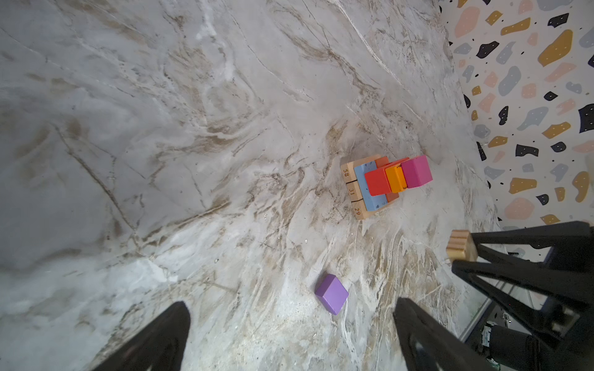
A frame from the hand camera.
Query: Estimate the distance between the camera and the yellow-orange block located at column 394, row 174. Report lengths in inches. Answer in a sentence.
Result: In this image, the depth of the yellow-orange block located at column 394, row 174 is roughly 9.6 inches.
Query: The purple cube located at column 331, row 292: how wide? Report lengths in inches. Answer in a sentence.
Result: Edge to edge, the purple cube located at column 331, row 292 spans 1.2 inches.
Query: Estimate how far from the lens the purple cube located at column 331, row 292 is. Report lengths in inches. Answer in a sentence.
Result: The purple cube located at column 331, row 292 has a depth from the camera of 9.6 inches.
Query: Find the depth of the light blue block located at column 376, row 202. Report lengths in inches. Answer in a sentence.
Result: In this image, the depth of the light blue block located at column 376, row 202 is roughly 11.2 inches.
